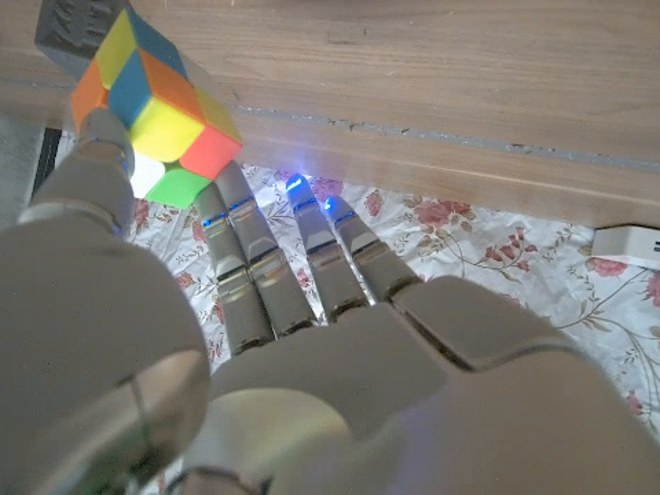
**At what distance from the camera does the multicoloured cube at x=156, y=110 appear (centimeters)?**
~10.7 centimeters

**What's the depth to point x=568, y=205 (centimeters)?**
~48.8 centimeters

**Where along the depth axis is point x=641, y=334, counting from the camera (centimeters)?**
~55.1 centimeters

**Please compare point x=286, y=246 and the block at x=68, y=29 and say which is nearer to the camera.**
the block at x=68, y=29

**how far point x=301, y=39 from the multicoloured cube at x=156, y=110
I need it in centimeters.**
~16.7 centimeters

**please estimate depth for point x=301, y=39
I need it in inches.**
~9.3 inches

